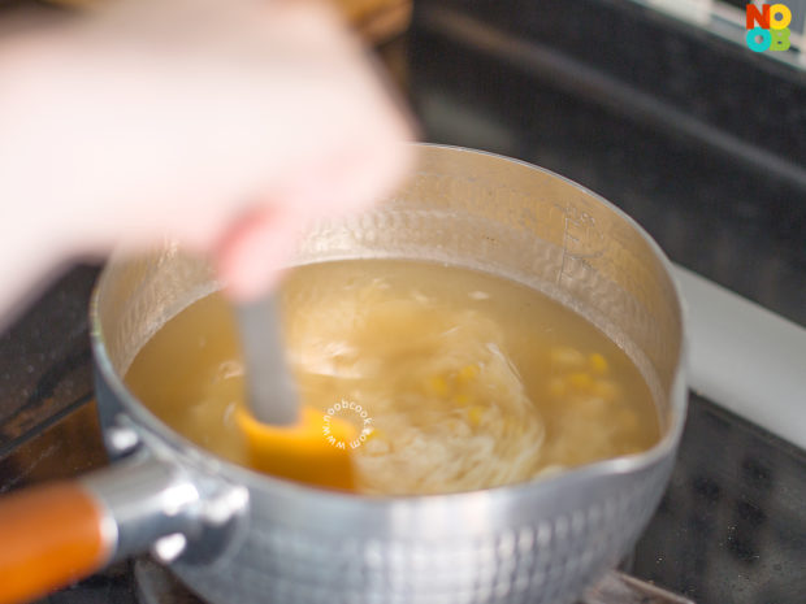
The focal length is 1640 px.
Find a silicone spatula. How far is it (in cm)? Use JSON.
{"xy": [284, 411], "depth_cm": 54.7}
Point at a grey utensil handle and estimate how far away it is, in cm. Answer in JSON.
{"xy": [267, 363], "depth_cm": 53.2}
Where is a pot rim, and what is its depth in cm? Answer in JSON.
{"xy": [345, 496], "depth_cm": 47.1}
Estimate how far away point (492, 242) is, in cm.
68.9
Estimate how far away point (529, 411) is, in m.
0.614
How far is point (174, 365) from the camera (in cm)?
63.0
